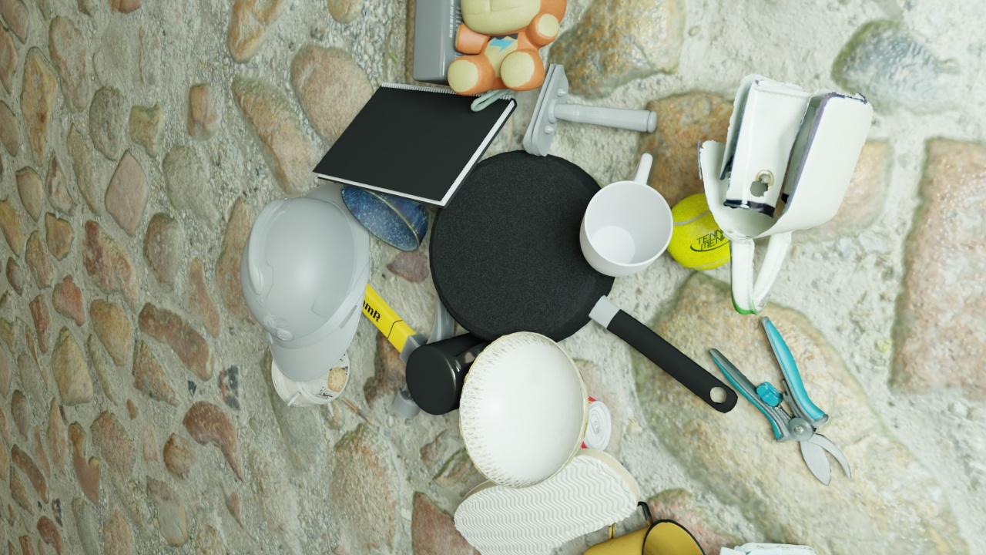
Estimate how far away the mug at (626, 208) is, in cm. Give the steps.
Edge pixels: (649, 154), (602, 273)
Physical size across the line of sight ≈ 11.2 cm
Size in pixels = sqrt((649 - 602)^2 + (273 - 154)^2) = 128 px
Focal length ≈ 710 px
Distance from the camera = focal length * physical size / size in pixels = 710 * 11.2 / 128 = 62.1 cm
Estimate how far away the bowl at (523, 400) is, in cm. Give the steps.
Edge pixels: (523, 332), (523, 487)
Physical size across the line of sight ≈ 14.8 cm
Size in pixels = 487 - 332 = 155 px
Distance from the camera = focal length * physical size / size in pixels = 710 * 14.8 / 155 = 67.8 cm
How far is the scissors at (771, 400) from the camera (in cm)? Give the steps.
Edge pixels: (765, 333), (849, 467)
Physical size across the line of sight ≈ 13.5 cm
Size in pixels = sqrt((849 - 765)^2 + (467 - 333)^2) = 158 px
Distance from the camera = focal length * physical size / size in pixels = 710 * 13.5 / 158 = 60.7 cm
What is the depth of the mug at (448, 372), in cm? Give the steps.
Edge pixels: (467, 333), (428, 413)
Physical size across the line of sight ≈ 9.9 cm
Size in pixels = sqrt((467 - 428)^2 + (413 - 333)^2) = 89 px
Distance from the camera = focal length * physical size / size in pixels = 710 * 9.9 / 89 = 79.0 cm
